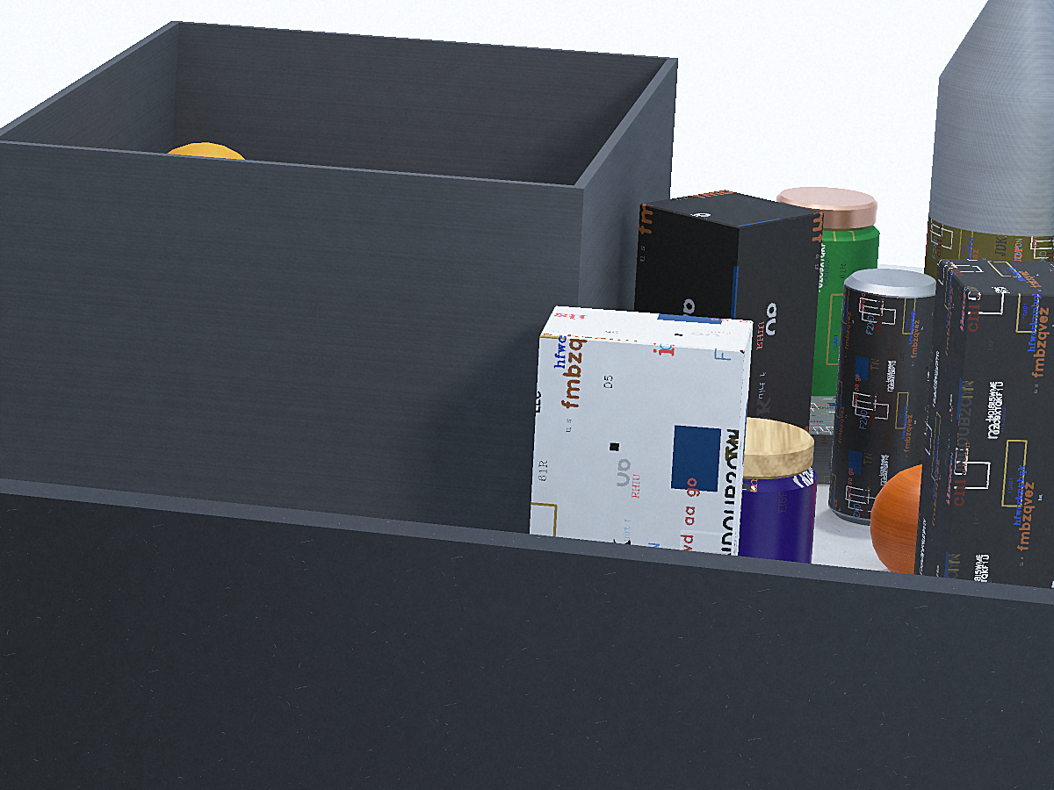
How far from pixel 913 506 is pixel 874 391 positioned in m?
0.13

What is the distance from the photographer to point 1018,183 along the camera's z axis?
216.8cm

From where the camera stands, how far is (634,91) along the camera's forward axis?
2301 millimetres

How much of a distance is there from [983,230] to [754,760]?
0.72m

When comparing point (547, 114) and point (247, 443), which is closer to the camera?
point (247, 443)

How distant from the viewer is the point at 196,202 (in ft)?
6.38

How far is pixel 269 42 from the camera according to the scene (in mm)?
2327

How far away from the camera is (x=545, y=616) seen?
1520 mm

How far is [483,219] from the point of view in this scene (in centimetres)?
192.5

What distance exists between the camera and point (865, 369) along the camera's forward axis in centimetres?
214.4

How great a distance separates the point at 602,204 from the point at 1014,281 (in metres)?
0.22

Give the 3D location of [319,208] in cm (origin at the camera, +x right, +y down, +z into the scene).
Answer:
(-10.1, -9.1, 193.7)

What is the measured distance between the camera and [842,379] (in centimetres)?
215.8

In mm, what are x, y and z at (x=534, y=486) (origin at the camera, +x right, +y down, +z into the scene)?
(4, 43, 1869)

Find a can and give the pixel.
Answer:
(879, 385)

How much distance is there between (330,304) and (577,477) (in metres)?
0.17

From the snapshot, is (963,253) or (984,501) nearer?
(984,501)

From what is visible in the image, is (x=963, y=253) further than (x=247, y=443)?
Yes
